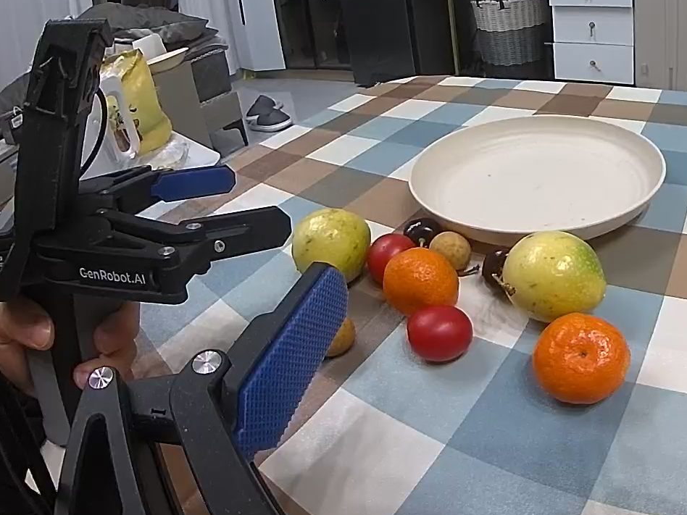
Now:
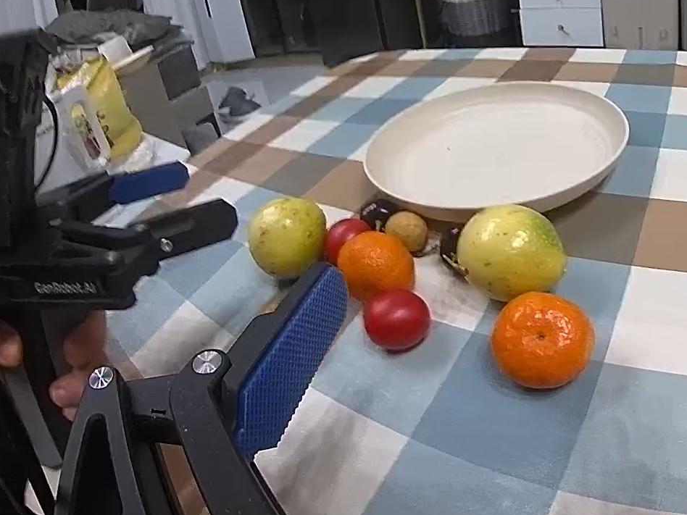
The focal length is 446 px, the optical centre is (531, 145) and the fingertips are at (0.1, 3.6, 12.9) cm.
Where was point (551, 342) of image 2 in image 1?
[592, 360]
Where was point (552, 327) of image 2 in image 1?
[594, 346]
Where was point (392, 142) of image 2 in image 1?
[436, 164]
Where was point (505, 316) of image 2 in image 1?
[549, 334]
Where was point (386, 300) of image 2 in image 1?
[431, 314]
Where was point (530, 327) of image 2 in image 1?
[574, 345]
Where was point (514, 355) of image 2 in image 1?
[556, 370]
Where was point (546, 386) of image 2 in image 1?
[583, 401]
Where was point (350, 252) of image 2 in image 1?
[398, 266]
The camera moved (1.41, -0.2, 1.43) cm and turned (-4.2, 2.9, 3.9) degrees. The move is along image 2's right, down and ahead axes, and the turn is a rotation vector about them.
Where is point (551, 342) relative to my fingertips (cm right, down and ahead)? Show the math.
In image 1: (592, 360)
Lens distortion: too large to triangulate
Depth by eye ≈ 15.9 cm
Right of the camera ≈ 0.8 cm
Down from the camera ≈ 7.6 cm
Offset = (right, down, depth) - fingertips = (0.8, 7.6, 15.9) - (0.1, 3.6, 12.9) = (0.7, 4.0, 3.0) cm
Between the fingers? no
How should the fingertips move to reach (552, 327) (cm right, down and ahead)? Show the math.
In image 1: (594, 346)
Lens distortion: too large to triangulate
Depth by eye ≈ 16.2 cm
Right of the camera ≈ 0.8 cm
Down from the camera ≈ 7.1 cm
Offset = (right, down, depth) - fingertips = (0.8, 7.1, 16.2) - (0.1, 3.6, 12.9) = (0.7, 3.5, 3.3) cm
Between the fingers? no
